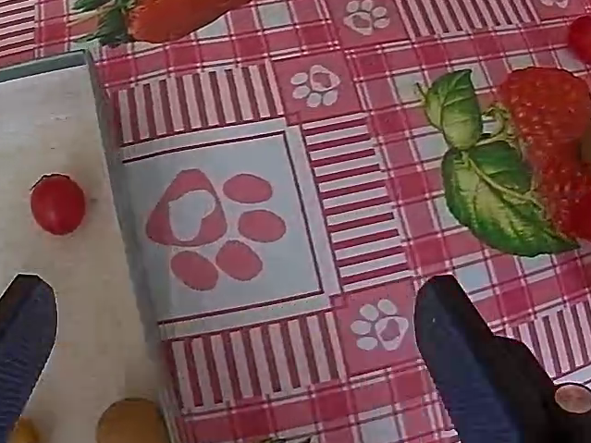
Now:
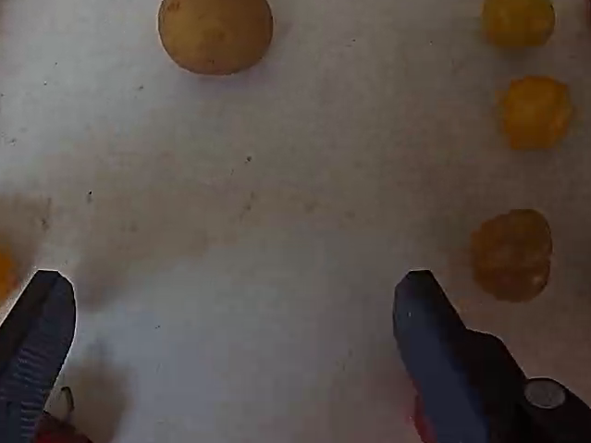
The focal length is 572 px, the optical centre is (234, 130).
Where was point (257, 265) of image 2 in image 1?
out of view
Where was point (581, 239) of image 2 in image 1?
[90, 411]
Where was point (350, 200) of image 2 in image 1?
out of view
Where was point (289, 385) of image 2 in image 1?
out of view
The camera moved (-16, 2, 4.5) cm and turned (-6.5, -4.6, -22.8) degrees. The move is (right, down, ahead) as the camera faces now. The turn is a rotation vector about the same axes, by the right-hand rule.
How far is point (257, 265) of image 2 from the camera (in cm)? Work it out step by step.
Same point in image 1: out of view, so can't triangulate
Depth ≈ 13.3 cm
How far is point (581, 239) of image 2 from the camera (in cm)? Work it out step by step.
Same point in image 1: (90, 411)
Lens distortion: too large to triangulate
Depth ≈ 13.8 cm
